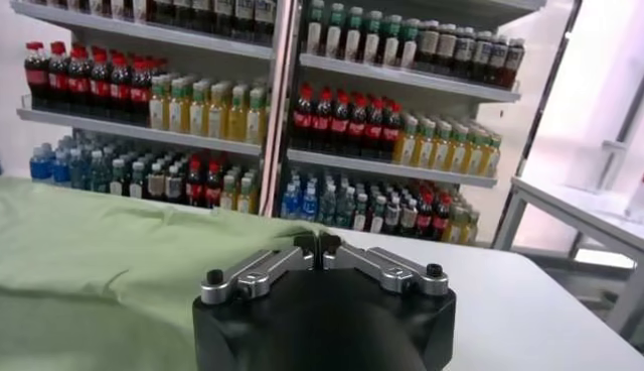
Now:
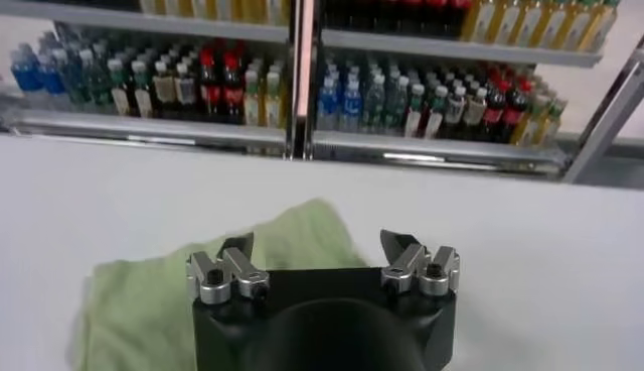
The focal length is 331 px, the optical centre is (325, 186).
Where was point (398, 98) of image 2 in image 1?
[347, 203]
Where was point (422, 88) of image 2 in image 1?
[365, 196]
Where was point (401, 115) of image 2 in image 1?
[350, 217]
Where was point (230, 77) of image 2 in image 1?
[212, 178]
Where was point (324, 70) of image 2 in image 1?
[289, 178]
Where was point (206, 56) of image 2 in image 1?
[194, 162]
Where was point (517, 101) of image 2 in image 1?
[441, 210]
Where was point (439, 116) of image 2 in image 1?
[380, 219]
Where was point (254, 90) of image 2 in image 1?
[229, 190]
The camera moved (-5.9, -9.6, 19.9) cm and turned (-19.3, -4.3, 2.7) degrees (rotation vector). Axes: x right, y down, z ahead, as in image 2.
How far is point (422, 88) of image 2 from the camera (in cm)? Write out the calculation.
Match in image 1: (365, 196)
Lens distortion: small
Corrected for the turn = (365, 196) rotated by (19.3, 4.3, -2.7) degrees = (391, 78)
Shift in x = 391 - 422 = -31 px
Pixels from centre = 391 - 325 = 66 px
Depth = (focal length * move right - pixels from centre * move ahead) / shift = (331 * (-5.9) - 66 * 19.9) / (-31) = (-1952.9 - 1313.4) / (-31) = -3266.3 / (-31) = 105.4 cm
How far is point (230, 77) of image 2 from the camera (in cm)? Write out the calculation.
Match in image 1: (212, 178)
Lens distortion: small
Corrected for the turn = (212, 178) rotated by (19.3, 4.3, -2.7) degrees = (230, 68)
Shift in y = 68 - 77 = -9 px, too small to triangulate
Estimated depth ~ 104.5 cm
